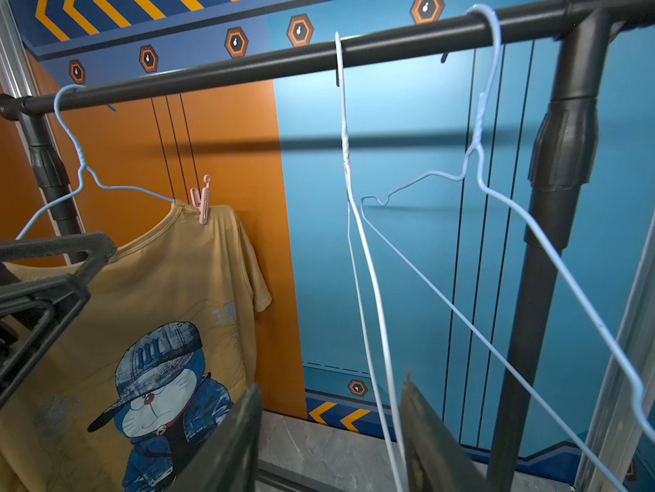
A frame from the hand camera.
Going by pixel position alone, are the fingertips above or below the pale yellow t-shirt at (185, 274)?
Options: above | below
below
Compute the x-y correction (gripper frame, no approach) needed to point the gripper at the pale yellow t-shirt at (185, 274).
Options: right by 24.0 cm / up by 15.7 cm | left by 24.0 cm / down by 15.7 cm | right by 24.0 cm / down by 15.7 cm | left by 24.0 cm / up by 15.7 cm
left by 24.0 cm / down by 15.7 cm
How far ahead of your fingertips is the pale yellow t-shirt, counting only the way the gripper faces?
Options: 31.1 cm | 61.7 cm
31.1 cm
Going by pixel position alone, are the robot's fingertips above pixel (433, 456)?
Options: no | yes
yes
